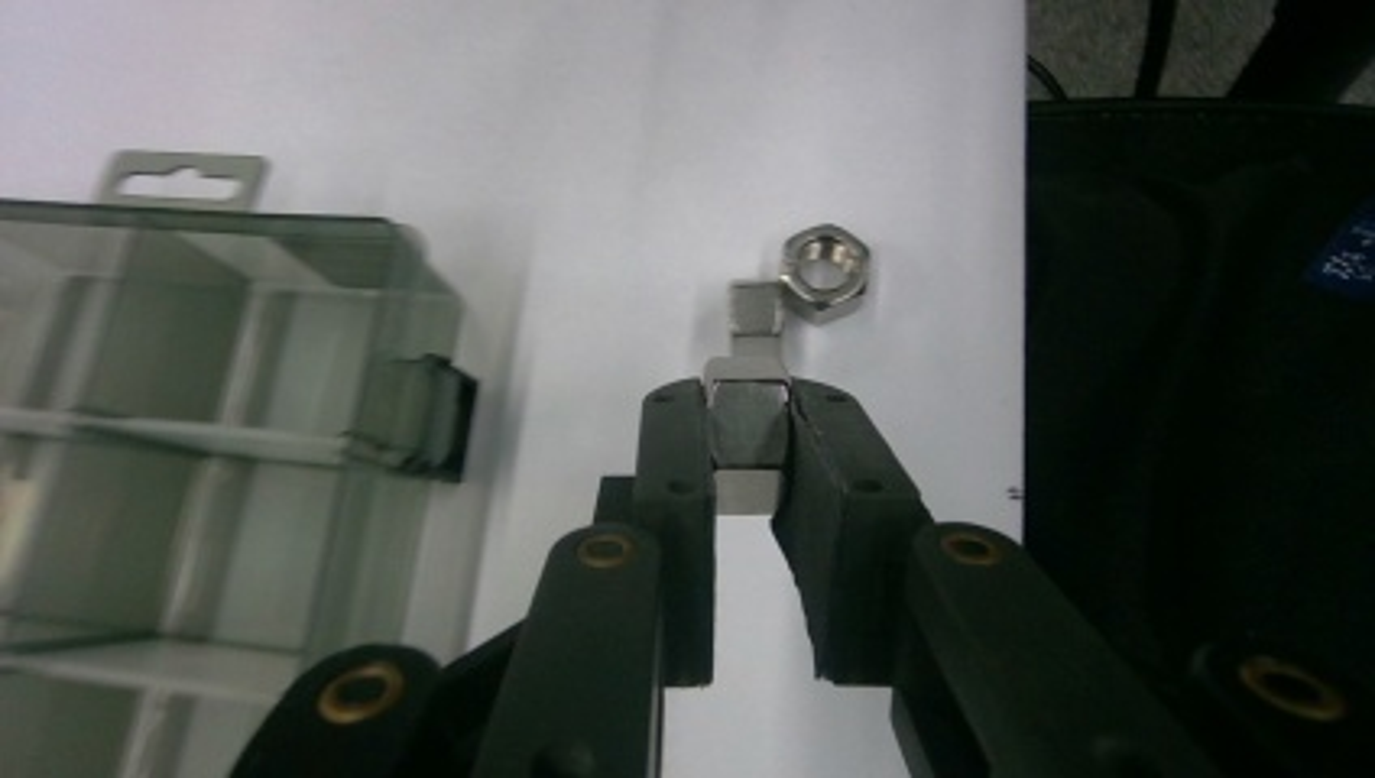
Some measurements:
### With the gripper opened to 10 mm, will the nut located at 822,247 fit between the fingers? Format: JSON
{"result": false}

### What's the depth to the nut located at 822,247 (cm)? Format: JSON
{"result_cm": 18}

